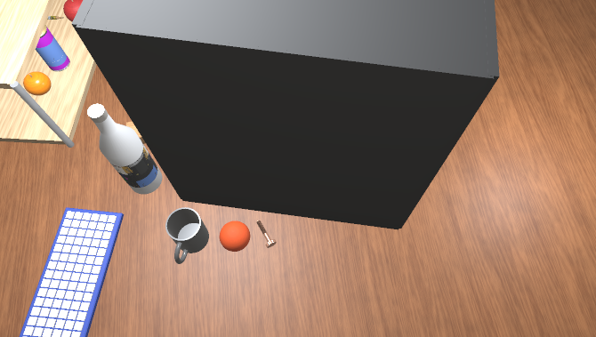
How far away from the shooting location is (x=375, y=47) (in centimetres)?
54.7

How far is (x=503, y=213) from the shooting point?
3.477 ft

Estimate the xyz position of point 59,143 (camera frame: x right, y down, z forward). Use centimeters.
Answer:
(-58.4, -6.2, 113.7)

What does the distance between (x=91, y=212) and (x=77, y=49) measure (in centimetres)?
48.3

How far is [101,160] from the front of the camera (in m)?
1.12

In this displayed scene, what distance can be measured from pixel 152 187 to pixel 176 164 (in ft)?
0.69

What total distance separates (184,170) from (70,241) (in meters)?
0.33

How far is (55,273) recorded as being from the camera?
988 mm

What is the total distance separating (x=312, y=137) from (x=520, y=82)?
798 mm

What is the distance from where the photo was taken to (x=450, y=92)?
562 mm

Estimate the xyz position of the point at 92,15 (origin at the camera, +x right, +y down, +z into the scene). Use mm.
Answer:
(-253, -188, 567)

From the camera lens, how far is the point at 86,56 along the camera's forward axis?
4.055 ft

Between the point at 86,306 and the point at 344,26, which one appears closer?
the point at 344,26

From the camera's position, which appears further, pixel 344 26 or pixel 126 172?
pixel 126 172

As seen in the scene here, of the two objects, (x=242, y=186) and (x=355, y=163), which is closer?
(x=355, y=163)

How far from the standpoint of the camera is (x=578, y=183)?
109.3 cm

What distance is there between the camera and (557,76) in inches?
48.53
